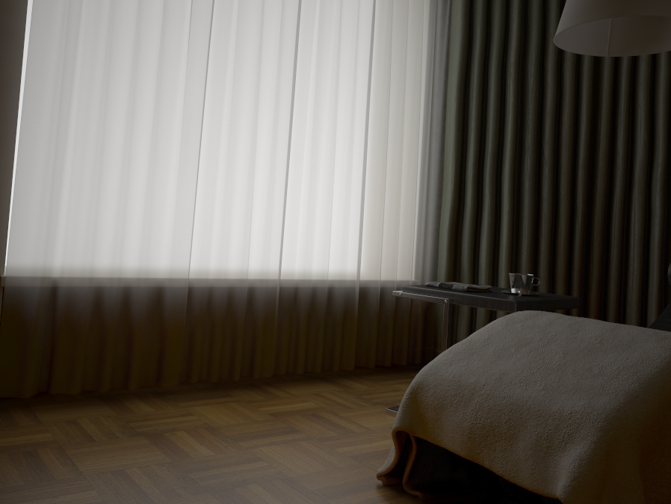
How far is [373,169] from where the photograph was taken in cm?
339

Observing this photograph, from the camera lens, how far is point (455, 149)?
3.54 meters

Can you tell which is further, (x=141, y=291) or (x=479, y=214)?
(x=479, y=214)

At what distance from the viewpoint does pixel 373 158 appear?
11.1 feet

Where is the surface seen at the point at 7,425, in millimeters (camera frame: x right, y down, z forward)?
(-1106, 583, 2259)

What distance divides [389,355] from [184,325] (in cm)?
115

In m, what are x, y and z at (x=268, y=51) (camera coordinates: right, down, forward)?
(-0.31, -0.92, 2.98)

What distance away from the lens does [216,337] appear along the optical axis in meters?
2.89

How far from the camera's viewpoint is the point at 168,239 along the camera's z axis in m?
2.77

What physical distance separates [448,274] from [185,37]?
1.82 meters

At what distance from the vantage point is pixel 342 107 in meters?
3.25

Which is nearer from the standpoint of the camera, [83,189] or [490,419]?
[490,419]

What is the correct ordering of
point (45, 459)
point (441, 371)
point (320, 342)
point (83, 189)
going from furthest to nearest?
point (320, 342), point (83, 189), point (45, 459), point (441, 371)

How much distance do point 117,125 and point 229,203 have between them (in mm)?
576

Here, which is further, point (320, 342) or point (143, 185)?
point (320, 342)

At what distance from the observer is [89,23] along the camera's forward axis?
2.49 meters

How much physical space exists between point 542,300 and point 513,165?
1191 millimetres

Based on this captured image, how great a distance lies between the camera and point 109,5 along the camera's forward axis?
2520mm

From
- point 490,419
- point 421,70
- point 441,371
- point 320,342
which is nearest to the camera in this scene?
point 490,419

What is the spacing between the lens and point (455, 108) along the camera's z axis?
353cm

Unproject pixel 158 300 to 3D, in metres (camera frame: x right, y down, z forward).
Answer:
(-0.74, 0.20, 2.77)

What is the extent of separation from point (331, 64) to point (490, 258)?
131cm

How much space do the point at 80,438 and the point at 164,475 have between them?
429 millimetres
